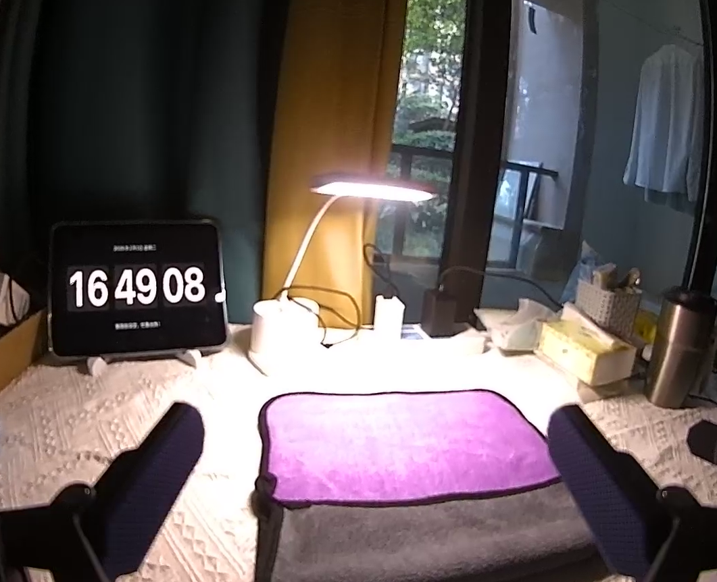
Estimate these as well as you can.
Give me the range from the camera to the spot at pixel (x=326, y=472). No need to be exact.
The spot at pixel (x=326, y=472) has a depth from the camera of 35 centimetres.

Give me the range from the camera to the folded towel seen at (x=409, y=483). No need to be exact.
The folded towel seen at (x=409, y=483) has a depth from the camera of 34 centimetres.

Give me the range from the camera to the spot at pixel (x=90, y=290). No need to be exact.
The spot at pixel (x=90, y=290) has a depth from the camera of 46 centimetres.

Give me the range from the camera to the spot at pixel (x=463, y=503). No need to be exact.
The spot at pixel (x=463, y=503) has a depth from the camera of 31 centimetres.

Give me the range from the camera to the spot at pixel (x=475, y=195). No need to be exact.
The spot at pixel (x=475, y=195) has a depth from the camera of 73 centimetres.

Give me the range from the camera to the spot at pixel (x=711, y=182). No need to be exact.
The spot at pixel (x=711, y=182) has a depth from the camera of 85 centimetres.

